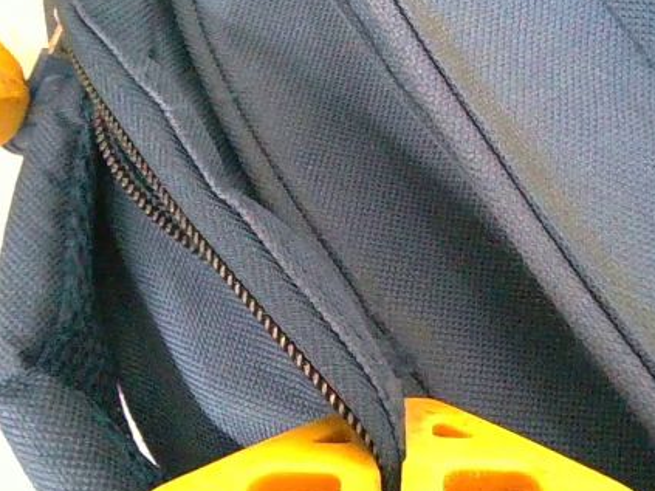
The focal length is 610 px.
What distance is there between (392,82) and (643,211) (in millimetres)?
49

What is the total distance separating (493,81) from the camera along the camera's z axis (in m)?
0.10

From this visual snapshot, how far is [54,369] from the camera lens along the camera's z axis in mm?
105

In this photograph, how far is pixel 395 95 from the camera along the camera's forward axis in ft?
0.36

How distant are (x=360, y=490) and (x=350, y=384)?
14mm

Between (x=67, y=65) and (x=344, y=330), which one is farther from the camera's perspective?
(x=67, y=65)

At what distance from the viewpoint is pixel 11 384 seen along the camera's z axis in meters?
0.10

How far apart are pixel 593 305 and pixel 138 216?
8.2 cm

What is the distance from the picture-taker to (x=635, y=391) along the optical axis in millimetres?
95

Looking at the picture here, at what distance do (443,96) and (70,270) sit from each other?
7.2 centimetres

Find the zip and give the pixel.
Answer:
[209, 262]

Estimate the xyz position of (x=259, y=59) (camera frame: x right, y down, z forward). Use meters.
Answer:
(-0.013, -0.035, 0.115)

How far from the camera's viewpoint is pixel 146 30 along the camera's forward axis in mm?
108

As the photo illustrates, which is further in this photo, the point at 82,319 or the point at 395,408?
the point at 82,319

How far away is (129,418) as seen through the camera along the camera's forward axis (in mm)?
117

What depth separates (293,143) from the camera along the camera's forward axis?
113mm

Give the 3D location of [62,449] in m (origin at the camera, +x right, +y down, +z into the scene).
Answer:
(-0.040, 0.031, 0.099)

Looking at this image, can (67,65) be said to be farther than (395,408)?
Yes
